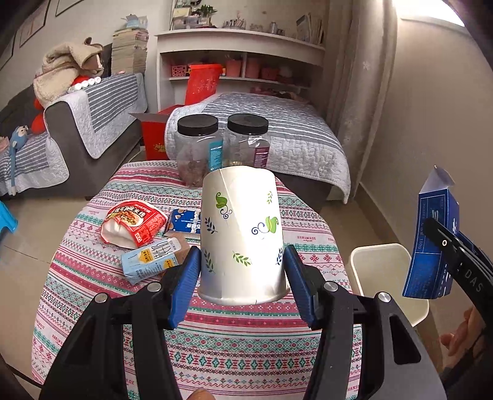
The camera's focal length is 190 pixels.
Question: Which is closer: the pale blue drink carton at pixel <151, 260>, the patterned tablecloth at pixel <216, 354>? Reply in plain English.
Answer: I'd say the patterned tablecloth.

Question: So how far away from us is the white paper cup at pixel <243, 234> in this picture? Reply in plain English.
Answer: Close to 10 cm.

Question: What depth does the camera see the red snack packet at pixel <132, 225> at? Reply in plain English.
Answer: Roughly 29 cm from the viewpoint.

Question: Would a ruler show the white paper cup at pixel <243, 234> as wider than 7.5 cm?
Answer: no

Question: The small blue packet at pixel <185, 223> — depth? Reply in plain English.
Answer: About 35 cm from the camera.

